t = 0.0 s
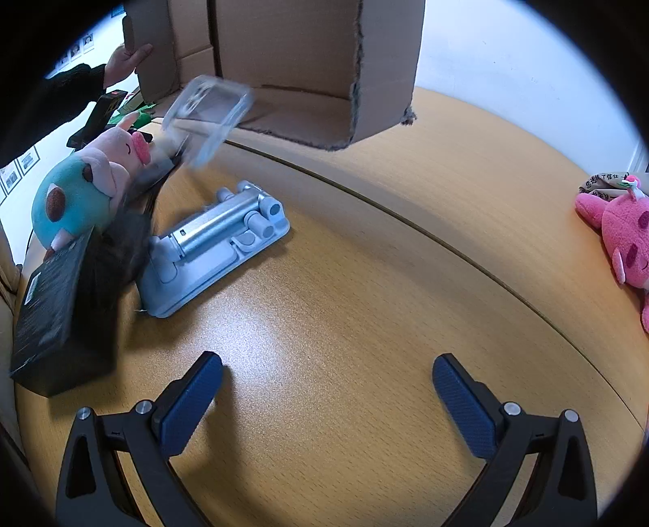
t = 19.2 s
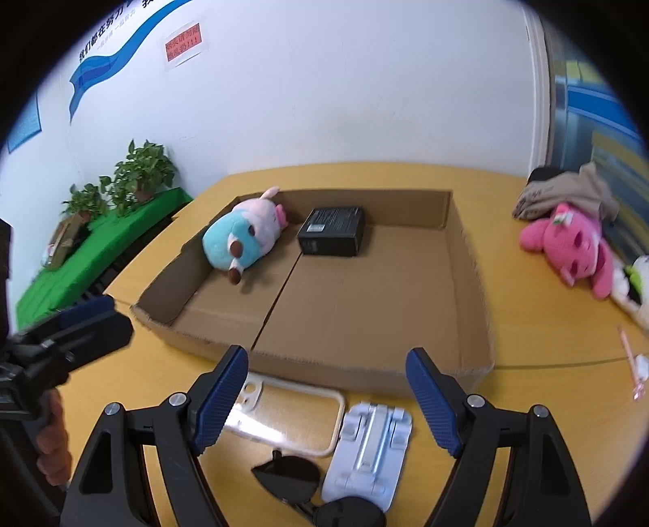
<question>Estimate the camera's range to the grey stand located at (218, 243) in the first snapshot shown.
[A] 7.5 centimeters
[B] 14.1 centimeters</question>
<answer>B</answer>
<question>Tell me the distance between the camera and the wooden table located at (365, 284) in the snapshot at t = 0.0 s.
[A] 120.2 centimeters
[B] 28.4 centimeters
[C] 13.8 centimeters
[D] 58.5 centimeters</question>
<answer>C</answer>
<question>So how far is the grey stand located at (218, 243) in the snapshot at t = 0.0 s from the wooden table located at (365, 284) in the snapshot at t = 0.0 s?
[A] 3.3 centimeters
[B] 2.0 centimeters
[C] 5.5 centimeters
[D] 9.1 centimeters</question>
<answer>D</answer>
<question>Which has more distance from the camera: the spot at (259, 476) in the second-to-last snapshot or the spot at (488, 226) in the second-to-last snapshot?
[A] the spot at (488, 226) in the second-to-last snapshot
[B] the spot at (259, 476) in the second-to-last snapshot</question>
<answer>A</answer>
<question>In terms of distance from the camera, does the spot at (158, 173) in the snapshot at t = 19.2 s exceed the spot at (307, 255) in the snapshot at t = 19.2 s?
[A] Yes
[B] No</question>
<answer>A</answer>
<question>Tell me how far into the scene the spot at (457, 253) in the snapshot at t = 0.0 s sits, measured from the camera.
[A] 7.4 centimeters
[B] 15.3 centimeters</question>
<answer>B</answer>
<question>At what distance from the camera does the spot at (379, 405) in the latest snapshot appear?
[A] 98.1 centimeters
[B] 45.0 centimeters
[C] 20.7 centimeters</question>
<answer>C</answer>
